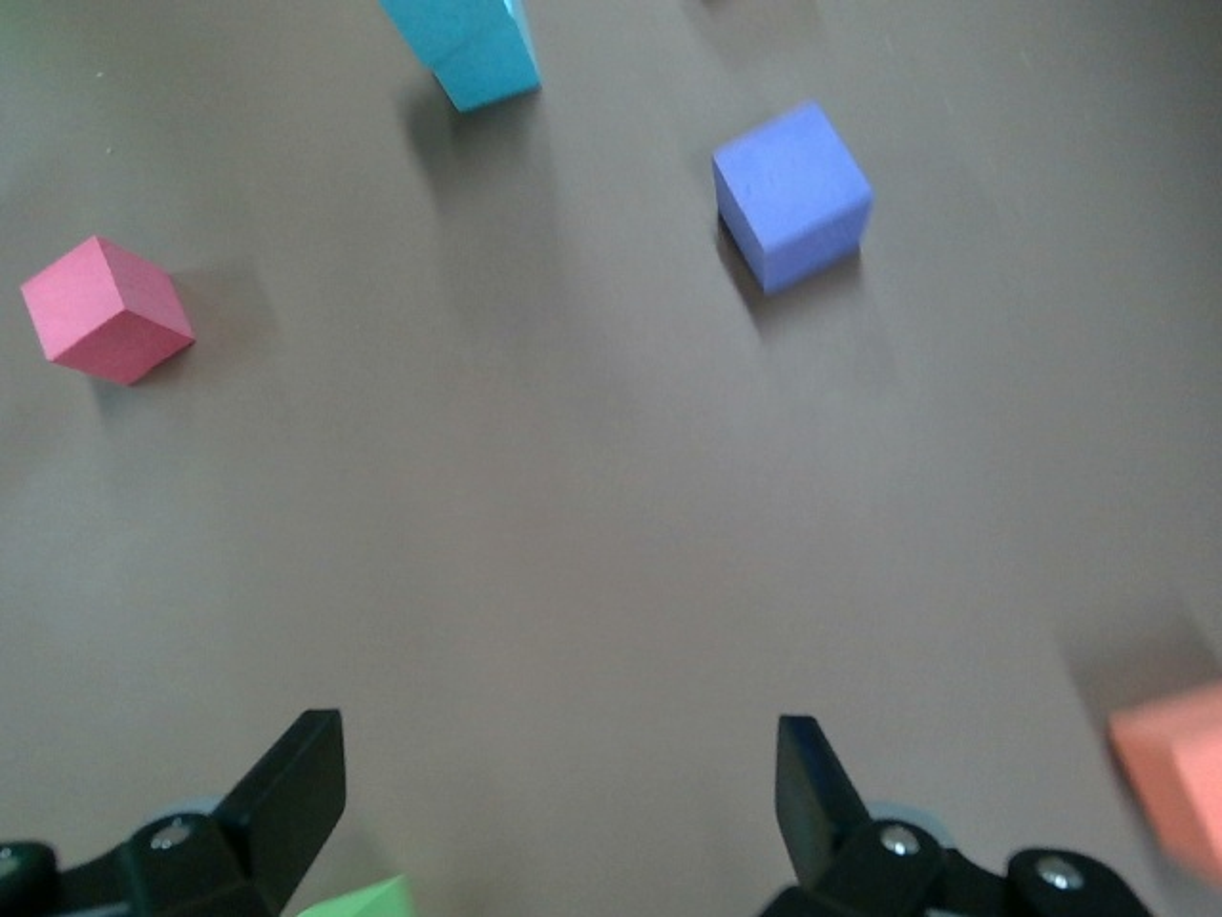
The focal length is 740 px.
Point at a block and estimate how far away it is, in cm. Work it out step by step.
Location: (795, 199)
Edge pixels: (756, 128), (829, 264)
Apparent size = sqrt((829 - 756)^2 + (264 - 128)^2) = 154 px
Actual size ≈ 8.4 cm
Depth = focal length * actual size / apparent size = 740 * 8.4 / 154 = 40.4 cm
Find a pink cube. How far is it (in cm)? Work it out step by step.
Location: (104, 306)
Edge pixels: (46, 354), (165, 273)
Apparent size = sqrt((165 - 46)^2 + (354 - 273)^2) = 144 px
Actual size ≈ 9.1 cm
Depth = focal length * actual size / apparent size = 740 * 9.1 / 144 = 46.8 cm
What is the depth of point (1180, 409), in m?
0.376
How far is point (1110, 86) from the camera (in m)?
0.412
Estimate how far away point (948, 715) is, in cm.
37.2
